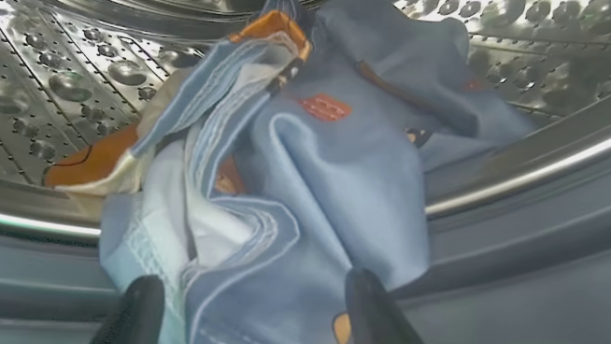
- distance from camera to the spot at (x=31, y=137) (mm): 259
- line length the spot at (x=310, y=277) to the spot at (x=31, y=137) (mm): 236
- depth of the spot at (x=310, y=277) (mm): 93
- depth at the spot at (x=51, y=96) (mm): 283
